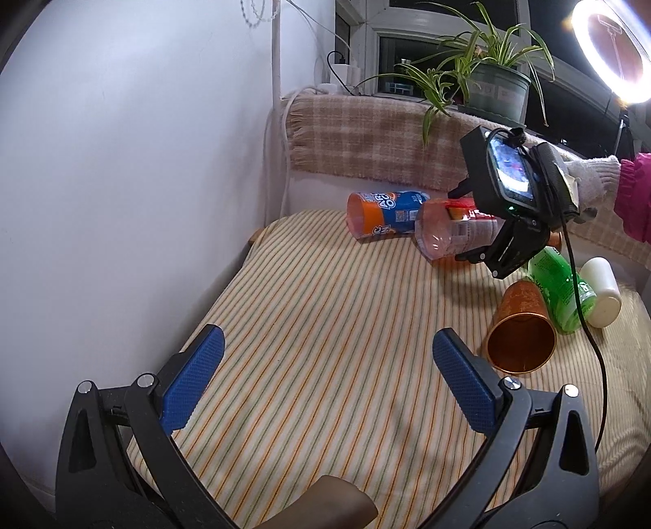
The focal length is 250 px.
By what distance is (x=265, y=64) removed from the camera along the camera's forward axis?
0.950ft

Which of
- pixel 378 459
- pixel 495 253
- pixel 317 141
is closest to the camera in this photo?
pixel 378 459

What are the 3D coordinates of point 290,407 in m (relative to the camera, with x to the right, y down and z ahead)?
(-0.028, 0.115, 0.166)

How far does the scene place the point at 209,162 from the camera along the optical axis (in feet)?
0.860

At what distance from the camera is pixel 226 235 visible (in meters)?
0.328

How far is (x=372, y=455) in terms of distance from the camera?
0.134 meters

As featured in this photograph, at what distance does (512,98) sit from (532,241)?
312mm

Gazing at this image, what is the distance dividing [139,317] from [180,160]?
169 mm

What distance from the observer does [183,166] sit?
22.4 cm

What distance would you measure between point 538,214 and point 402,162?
22.8 cm

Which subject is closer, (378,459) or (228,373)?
(378,459)

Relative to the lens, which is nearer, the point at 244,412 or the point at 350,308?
the point at 244,412

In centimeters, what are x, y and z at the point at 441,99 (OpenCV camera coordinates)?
(14.9, -20.5, 25.2)

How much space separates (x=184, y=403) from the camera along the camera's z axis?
0.063 meters

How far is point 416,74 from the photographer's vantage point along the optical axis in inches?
10.20

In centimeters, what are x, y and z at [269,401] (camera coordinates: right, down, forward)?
(-4.5, 11.3, 16.9)

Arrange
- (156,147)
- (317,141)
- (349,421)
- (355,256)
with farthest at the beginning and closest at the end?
(317,141) → (355,256) → (156,147) → (349,421)

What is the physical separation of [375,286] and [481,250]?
0.454ft

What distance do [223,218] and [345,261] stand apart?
0.564 feet

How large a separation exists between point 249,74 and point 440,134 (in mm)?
282

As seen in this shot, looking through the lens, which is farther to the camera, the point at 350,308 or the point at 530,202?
the point at 350,308

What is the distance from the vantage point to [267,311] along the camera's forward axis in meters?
0.245

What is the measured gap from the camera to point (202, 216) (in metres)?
0.275
